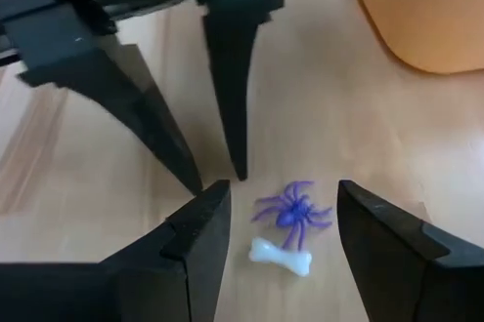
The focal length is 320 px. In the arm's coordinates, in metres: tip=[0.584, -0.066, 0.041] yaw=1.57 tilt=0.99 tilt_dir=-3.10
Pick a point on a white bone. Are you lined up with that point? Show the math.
White bone: at (265, 253)
Spot straight below the gripper: (287, 231)
Gap right in the picture ≈ -0.010 m
Gap up in the picture ≈ -0.009 m
Picture right, in the arm's axes = (cos(yaw), sin(yaw)) = (cos(1.57), sin(1.57)) = (0.001, 1.000)
Picture up, in the arm's axes = (-sin(yaw), cos(yaw)) = (-1.000, 0.001)
Move = gap right × picture right + gap up × picture up = -0.010 × (0.001, 1.000) + (-0.009) × (-1.000, 0.001) = (0.009, -0.010) m
Target = tip + move = (0.584, -0.066) + (0.009, -0.010) = (0.593, -0.076) m
Length of the move = √(0.009² + (-0.010)²) = 0.013 m
Lined up (within 0.02 m)? 0.013 < 0.02, so yes
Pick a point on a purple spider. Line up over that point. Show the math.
Purple spider: at (297, 213)
Spot straight below the gripper: (287, 231)
Gap right in the picture ≈ 0.004 m
Gap up in the picture ≈ 0.008 m
Picture right, in the arm's axes = (cos(yaw), sin(yaw)) = (cos(1.57), sin(1.57)) = (0.001, 1.000)
Picture up, in the arm's axes = (-sin(yaw), cos(yaw)) = (-1.000, 0.001)
Move = gap right × picture right + gap up × picture up = 0.004 × (0.001, 1.000) + 0.008 × (-1.000, 0.001) = (-0.008, 0.004) m
Target = tip + move = (0.584, -0.066) + (-0.008, 0.004) = (0.576, -0.062) m
Length of the move = √((-0.008)² + 0.004²) = 0.009 m
Already lined up (within 0.02 m)? 0.009 < 0.02, so yes
